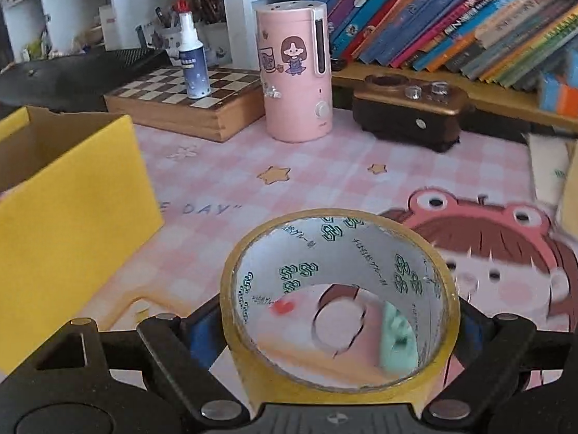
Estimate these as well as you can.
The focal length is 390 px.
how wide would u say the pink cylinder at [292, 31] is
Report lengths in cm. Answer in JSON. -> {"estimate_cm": 8.1}
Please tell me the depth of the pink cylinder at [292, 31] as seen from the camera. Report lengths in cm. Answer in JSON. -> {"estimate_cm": 38.2}
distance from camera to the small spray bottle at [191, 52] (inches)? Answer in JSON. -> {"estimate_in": 17.5}
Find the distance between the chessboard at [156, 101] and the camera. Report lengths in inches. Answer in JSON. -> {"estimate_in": 19.4}
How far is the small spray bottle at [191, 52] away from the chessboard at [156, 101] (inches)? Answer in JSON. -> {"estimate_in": 3.8}
